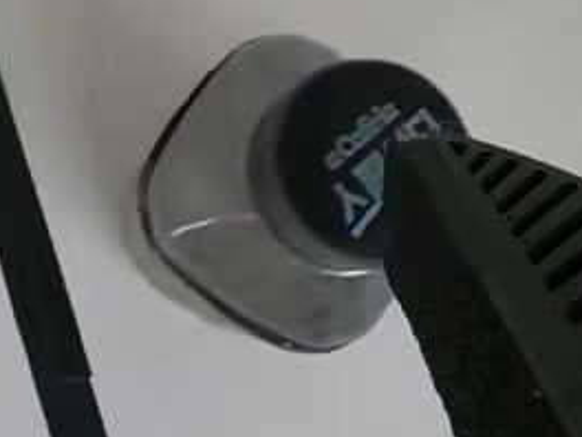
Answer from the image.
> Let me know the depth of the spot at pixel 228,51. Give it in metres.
0.328 meters.
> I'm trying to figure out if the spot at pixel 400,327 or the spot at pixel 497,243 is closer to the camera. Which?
The closer one is the spot at pixel 497,243.
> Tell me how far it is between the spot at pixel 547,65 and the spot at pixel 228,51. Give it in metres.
Somewhere around 0.135 meters.
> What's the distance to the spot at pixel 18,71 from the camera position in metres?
0.306 meters, roughly.
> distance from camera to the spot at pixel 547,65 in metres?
Estimated at 0.369 meters.
